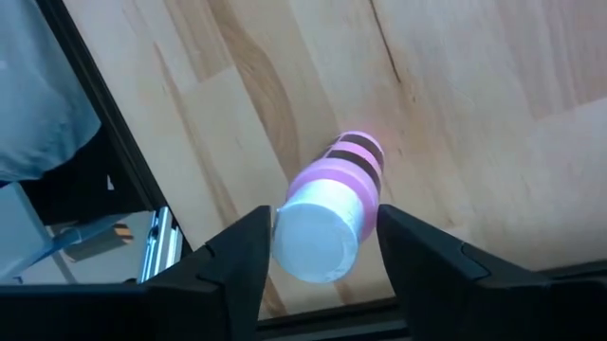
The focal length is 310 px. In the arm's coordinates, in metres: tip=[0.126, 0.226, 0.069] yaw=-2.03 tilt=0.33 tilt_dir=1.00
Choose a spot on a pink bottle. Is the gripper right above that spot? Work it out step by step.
Pink bottle: at (327, 214)
Spot straight below the gripper: (331, 220)
Gap right in the picture: about 0.005 m
Gap up in the picture: about 0.013 m
Picture right, in the arm's axes = (cos(yaw), sin(yaw)) = (cos(-2.03), sin(-2.03)) = (-0.443, -0.896)
Picture up, in the arm's axes = (-sin(yaw), cos(yaw)) = (0.896, -0.443)
Move = gap right * picture right + gap up * picture up = 0.005 * (-0.443, -0.896) + 0.013 * (0.896, -0.443) = (0.009, -0.010) m
Goal = tip + move = (0.126, 0.226) + (0.009, -0.010) = (0.135, 0.216) m
Distance to move = sqrt(0.009^2 + (-0.010)^2) = 0.013 m
Lined up (within 0.02 m)? 0.013 < 0.02, so yes
